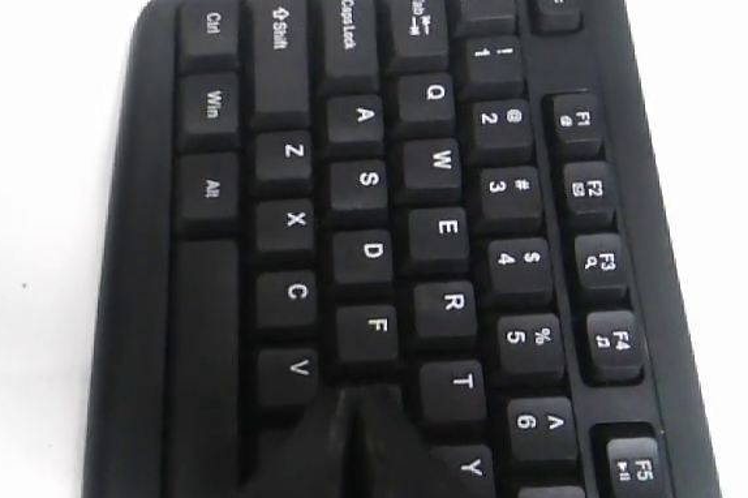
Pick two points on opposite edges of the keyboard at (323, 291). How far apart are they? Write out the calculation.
Real size ≈ 14.4 cm
Opposite edges: (101, 277), (683, 314)
Size in the image = √((683 - 101)² + (314 - 277)²) = 583 px
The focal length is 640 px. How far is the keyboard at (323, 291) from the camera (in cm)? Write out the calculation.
Distance = focal length × real size / size in the image = 640 × 14.4 / 583 = 15.8 cm
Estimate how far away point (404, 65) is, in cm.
17.3
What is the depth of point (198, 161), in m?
0.17
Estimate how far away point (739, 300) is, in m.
0.17
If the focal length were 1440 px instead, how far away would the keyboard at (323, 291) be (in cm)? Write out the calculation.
Distance = focal length × real size / size in the image = 1440 × 14.4 / 583 = 35.6 cm
